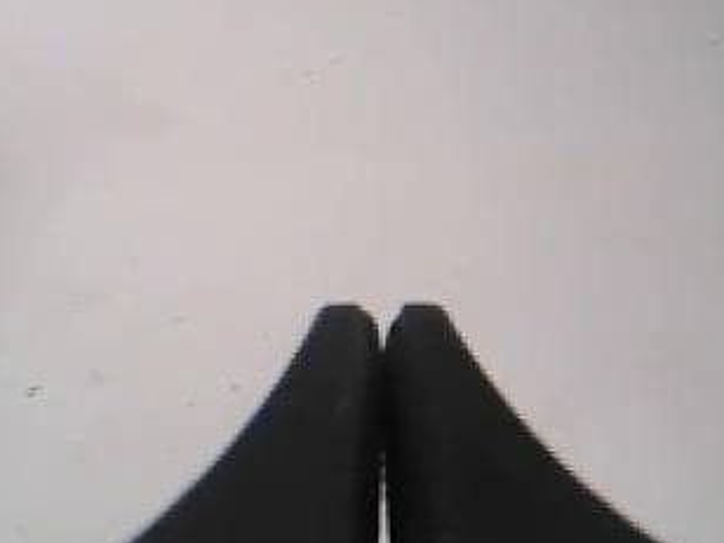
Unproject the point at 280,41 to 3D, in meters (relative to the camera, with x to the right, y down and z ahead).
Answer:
(-0.037, -0.105, 0.520)

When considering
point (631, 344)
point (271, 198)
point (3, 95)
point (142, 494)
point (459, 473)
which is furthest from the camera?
point (3, 95)

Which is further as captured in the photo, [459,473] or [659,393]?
[659,393]

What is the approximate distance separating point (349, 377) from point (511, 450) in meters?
0.017

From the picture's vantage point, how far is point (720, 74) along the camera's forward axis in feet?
1.532

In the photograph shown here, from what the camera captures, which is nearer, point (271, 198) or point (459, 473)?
point (459, 473)

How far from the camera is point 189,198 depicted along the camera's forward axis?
1.442 feet

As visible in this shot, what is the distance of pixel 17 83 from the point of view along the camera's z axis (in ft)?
1.686

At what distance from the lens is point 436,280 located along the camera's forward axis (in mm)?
392

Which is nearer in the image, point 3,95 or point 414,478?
point 414,478

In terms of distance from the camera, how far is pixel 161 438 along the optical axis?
0.353 metres

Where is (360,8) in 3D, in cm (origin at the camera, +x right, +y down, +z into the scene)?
(-0.1, -12.4, 53.7)

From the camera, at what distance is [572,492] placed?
0.270 ft

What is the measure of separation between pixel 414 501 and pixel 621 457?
0.848 feet

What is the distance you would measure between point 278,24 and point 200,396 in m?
0.227

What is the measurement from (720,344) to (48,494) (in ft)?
0.669

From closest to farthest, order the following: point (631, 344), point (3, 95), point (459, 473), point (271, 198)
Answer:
point (459, 473) < point (631, 344) < point (271, 198) < point (3, 95)

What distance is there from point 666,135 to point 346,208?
126mm

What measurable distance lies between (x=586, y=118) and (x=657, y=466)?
0.551 feet

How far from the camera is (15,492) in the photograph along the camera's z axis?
0.345 m

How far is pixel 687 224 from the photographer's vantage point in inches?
15.77

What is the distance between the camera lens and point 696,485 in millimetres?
323

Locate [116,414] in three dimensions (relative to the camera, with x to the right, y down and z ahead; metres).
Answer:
(-0.075, 0.043, 0.362)
